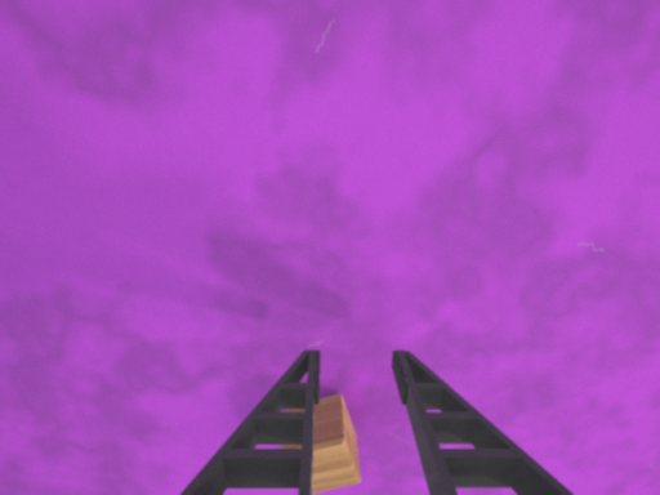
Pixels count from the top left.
range the surface at 221,81 to the block seen at 333,446 = 11 cm
estimated 3D distance, the surface at 534,222 to the surface at 389,35 = 7 cm
the block seen at 333,446 depth (from camera) = 11 cm
closer: the surface at 389,35 or the surface at 433,268 = the surface at 389,35
closer to viewer the surface at 566,447 vs the surface at 221,81 = the surface at 221,81
camera depth of the surface at 609,227 = 11 cm
the surface at 165,455/the surface at 534,222 farther from lens = the surface at 165,455
